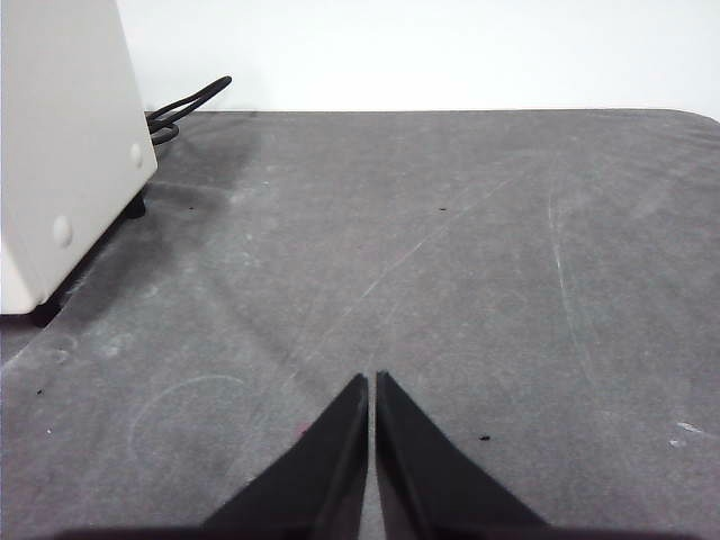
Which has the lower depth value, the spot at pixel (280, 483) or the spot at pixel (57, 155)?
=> The spot at pixel (280, 483)
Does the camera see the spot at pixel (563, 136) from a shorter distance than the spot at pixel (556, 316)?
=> No
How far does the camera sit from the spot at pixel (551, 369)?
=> 287 mm
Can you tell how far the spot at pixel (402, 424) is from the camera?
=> 93 mm
